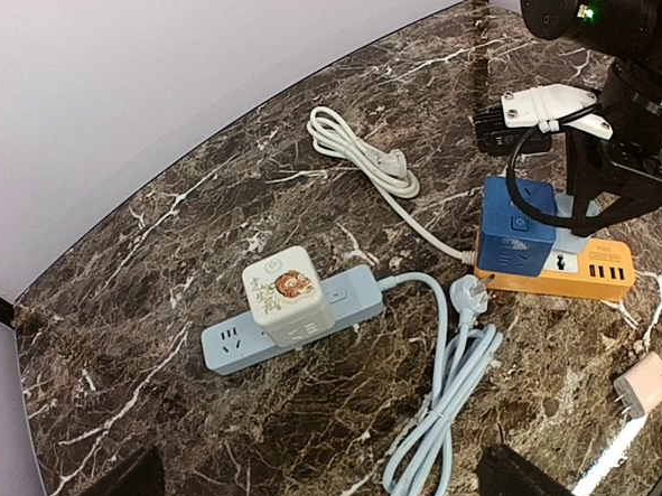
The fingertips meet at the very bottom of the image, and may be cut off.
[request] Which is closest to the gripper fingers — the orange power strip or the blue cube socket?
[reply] The blue cube socket
